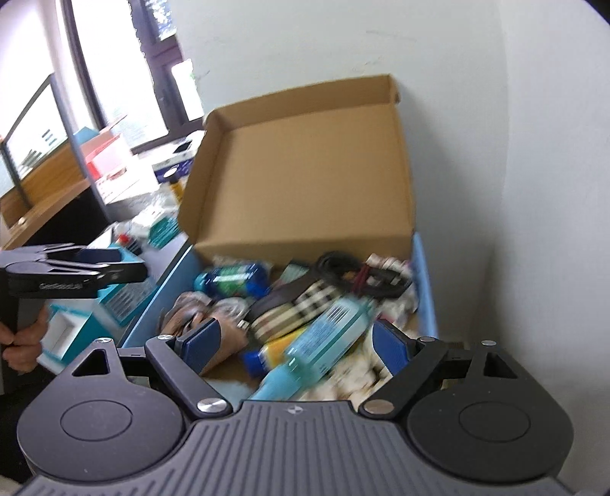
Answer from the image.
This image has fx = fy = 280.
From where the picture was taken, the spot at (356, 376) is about 0.230 metres away.
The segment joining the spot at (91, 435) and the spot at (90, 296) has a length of 0.188 metres.
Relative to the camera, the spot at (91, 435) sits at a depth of 0.036 metres.
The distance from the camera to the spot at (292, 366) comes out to 0.227 metres.
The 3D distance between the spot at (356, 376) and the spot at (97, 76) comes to 2.266 metres.
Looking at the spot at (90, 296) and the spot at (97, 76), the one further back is the spot at (97, 76).
